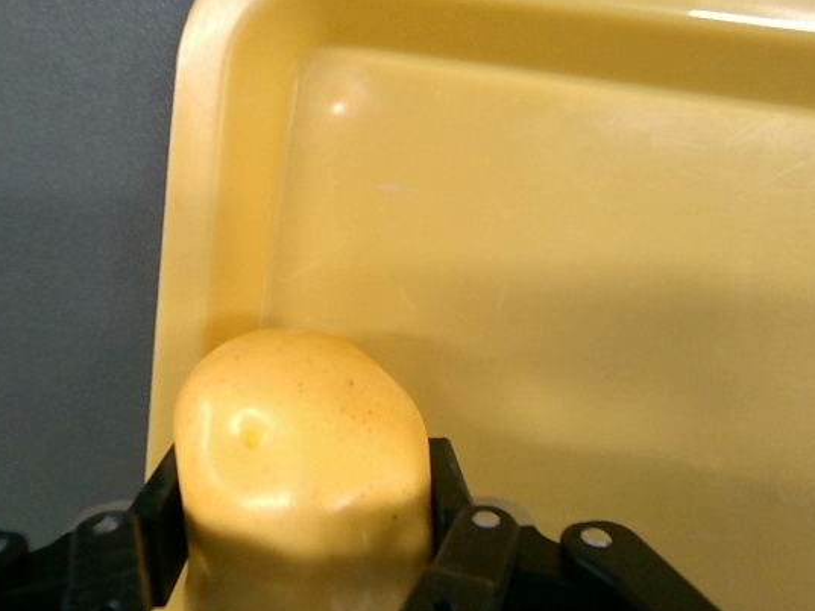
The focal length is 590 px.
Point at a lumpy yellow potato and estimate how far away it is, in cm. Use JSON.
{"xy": [304, 461], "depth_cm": 12.1}
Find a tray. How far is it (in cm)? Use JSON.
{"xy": [530, 169], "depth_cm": 17.1}
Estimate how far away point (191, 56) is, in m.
0.15
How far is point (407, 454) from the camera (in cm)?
12.9
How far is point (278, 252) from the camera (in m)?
0.18
